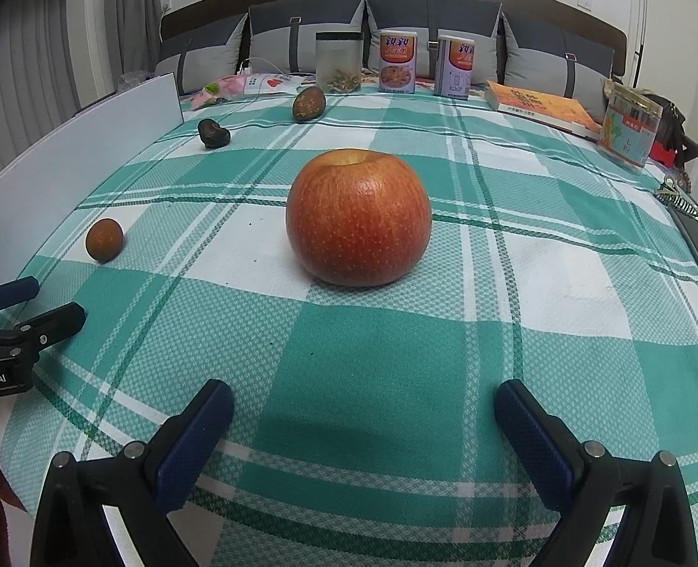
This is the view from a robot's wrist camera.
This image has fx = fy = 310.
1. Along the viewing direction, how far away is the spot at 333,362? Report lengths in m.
I'd estimate 0.120 metres.
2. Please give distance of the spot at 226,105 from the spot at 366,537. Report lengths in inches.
It comes to 25.0 inches.
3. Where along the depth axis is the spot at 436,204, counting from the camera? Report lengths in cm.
Its depth is about 19.9 centimetres.
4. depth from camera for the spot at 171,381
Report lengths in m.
I'd estimate 0.113 metres.
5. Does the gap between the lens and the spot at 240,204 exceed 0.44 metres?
No.
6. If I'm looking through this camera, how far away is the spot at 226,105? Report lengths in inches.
It's about 19.1 inches away.
